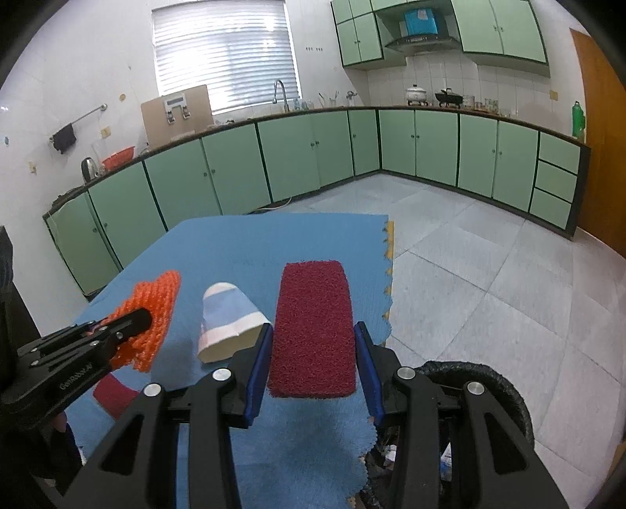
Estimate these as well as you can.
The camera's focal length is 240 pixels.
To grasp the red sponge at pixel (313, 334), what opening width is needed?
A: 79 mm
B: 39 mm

B

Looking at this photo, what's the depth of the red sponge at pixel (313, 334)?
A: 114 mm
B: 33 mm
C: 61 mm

A

